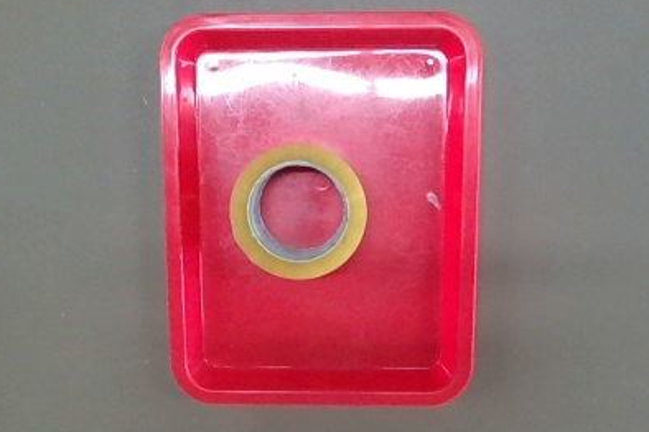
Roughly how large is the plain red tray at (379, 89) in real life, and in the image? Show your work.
True span ~ 33.3 cm
Edges: (321, 15), (321, 403)
Span in the image = 403 - 15 = 388 px
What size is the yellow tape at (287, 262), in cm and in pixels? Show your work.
True span ~ 11.1 cm
Edges: (298, 144), (298, 279)
Span in the image = 279 - 144 = 135 px
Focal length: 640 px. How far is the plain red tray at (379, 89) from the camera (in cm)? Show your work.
Depth = focal length * true span / span in the image = 640 * 33.3 / 388 = 54.9 cm
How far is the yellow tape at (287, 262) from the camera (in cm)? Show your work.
Depth = focal length * true span / span in the image = 640 * 11.1 / 135 = 52.6 cm
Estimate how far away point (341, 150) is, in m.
0.56
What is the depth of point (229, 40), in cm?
53.9
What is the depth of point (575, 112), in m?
0.55
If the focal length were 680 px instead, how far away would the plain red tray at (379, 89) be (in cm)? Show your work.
Depth = focal length * true span / span in the image = 680 * 33.3 / 388 = 58.4 cm
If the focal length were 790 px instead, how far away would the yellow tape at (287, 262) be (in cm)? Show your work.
Depth = focal length * true span / span in the image = 790 * 11.1 / 135 = 65.0 cm
